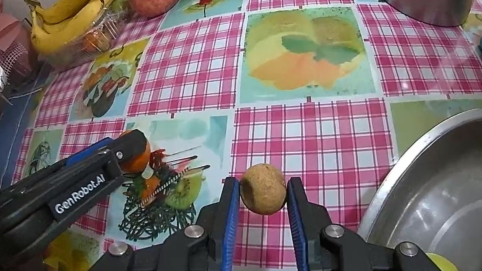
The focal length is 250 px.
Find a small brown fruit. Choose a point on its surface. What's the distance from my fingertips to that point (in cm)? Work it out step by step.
Where the fingertips would meet: pixel (262, 189), depth ≈ 12.9 cm
Small brown fruit: pixel (263, 189), depth ≈ 11.2 cm
Forward = object depth - fingertip depth = 11.2 - 12.9 = -1.7 cm
Right of the fingertips ≈ 0.1 cm
Down from the fingertips ≈ -0.5 cm
Straight-line distance = √(forward² + right² + down²) = √((-1.7)² + 0.1² + (-0.5)²) = 1.8 cm
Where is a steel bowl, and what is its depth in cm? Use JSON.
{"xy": [403, 179], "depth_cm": 12.6}
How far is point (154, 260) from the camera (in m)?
0.068
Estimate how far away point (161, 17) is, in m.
0.315
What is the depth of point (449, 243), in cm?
12.1
